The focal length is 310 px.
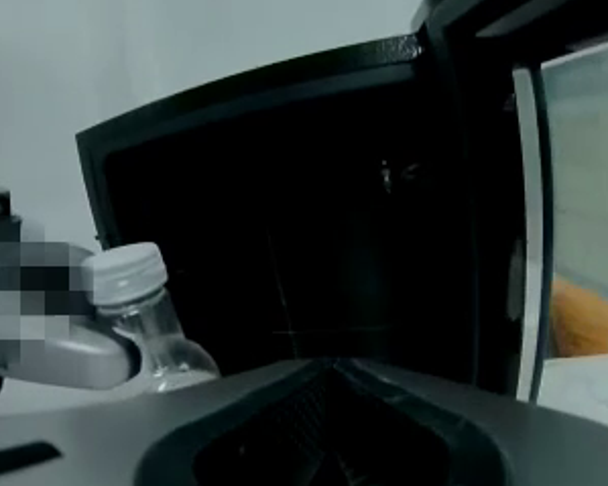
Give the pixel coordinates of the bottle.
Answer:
(147, 316)

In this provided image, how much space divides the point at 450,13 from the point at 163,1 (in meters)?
0.67

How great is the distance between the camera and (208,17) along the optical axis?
50.5cm

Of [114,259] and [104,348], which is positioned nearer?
[104,348]

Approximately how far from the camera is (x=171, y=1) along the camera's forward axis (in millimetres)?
511

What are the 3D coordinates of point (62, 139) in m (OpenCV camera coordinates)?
(-0.479, -0.191, 0.508)

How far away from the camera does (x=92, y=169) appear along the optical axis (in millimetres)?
276

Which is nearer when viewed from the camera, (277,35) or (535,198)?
(535,198)

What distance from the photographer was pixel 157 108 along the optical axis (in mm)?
247

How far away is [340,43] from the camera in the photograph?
46.0cm

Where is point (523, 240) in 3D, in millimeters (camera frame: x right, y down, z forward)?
(113, 1, 136)

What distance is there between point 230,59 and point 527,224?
0.57 m

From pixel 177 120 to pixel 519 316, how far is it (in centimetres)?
28.9

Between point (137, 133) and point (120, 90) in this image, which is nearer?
point (137, 133)

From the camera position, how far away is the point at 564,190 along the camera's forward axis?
11.3 centimetres

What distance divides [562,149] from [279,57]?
512mm

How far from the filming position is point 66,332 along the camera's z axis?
11.7cm

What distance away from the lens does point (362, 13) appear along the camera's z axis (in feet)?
1.42
